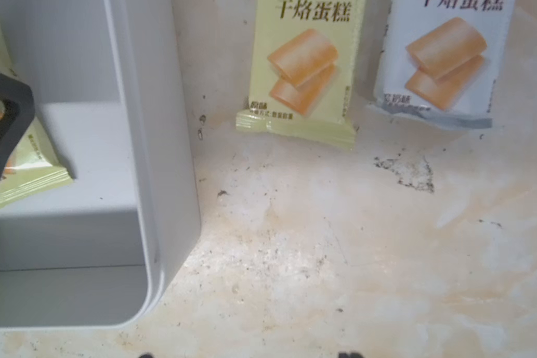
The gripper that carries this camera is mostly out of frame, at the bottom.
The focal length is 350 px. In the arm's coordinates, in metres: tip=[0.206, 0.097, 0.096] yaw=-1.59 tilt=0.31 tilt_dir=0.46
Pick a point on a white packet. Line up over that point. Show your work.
White packet: pixel (456, 9)
Going straight down, the gripper lands at: (278, 228)
Gap right in the picture ~ 0.068 m
Gap up in the picture ~ 0.094 m
Picture right, in the arm's axes = (cos(yaw), sin(yaw)) = (cos(-1.59), sin(-1.59)) = (-0.019, -1.000)
Picture up, in the arm's axes = (-sin(yaw), cos(yaw)) = (1.000, -0.019)
Move = gap right * picture right + gap up * picture up = 0.068 * (-0.019, -1.000) + 0.094 * (1.000, -0.019) = (0.093, -0.070) m
Target = tip + move = (0.206, 0.097) + (0.093, -0.070) = (0.299, 0.027) m
Length of the move = sqrt(0.093**2 + (-0.070)**2) = 0.116 m
Lined up before moving (within 0.02 m)? 0.116 >= 0.02, so no
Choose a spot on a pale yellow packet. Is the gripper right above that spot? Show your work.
Pale yellow packet: pixel (310, 30)
Going straight down, the gripper lands at: (278, 228)
Gap right in the picture ~ 0.012 m
Gap up in the picture ~ 0.087 m
Picture right, in the arm's axes = (cos(yaw), sin(yaw)) = (cos(-1.59), sin(-1.59)) = (-0.019, -1.000)
Picture up, in the arm's axes = (-sin(yaw), cos(yaw)) = (1.000, -0.019)
Move = gap right * picture right + gap up * picture up = 0.012 * (-0.019, -1.000) + 0.087 * (1.000, -0.019) = (0.087, -0.014) m
Target = tip + move = (0.206, 0.097) + (0.087, -0.014) = (0.293, 0.083) m
Length of the move = sqrt(0.087**2 + (-0.014)**2) = 0.088 m
Lined up (within 0.02 m)? 0.088 >= 0.02, so no
